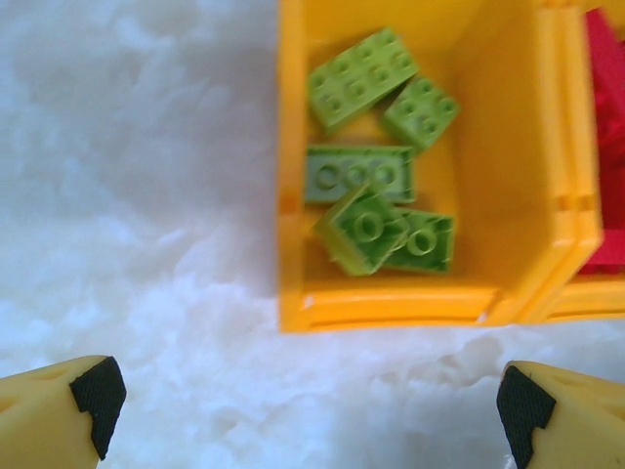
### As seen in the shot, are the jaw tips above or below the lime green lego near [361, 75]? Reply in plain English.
The jaw tips appear below the lime green lego near [361, 75] in the shot.

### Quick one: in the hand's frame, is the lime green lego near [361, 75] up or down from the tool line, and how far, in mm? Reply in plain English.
The gripper's vertical error to the lime green lego near [361, 75], expressed in its own frame, is 59 millimetres up.

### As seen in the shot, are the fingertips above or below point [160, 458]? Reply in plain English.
In the shot, the fingertips are above point [160, 458].

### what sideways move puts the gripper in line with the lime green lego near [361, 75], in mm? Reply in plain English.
The left-right offset of the lime green lego near [361, 75] with respect to the end effector is 29 millimetres to the right.

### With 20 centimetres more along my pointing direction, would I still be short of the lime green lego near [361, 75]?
no

